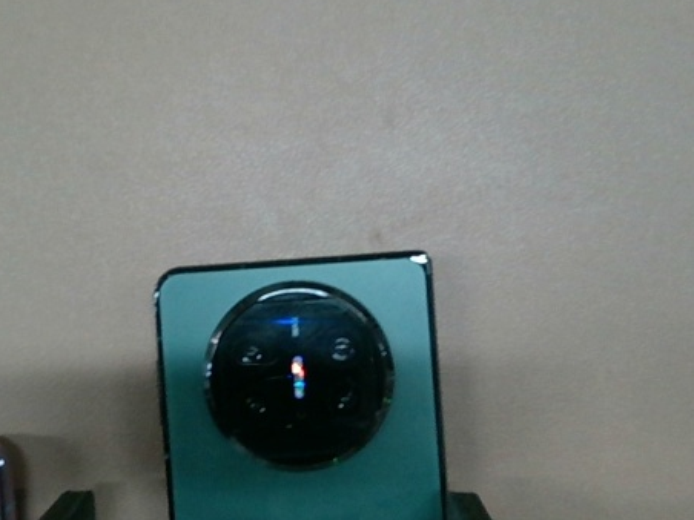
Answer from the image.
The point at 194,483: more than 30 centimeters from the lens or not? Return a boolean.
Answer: false
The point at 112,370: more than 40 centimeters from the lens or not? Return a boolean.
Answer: false
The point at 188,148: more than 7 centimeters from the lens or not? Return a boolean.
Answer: true
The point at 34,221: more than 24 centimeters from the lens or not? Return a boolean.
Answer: false
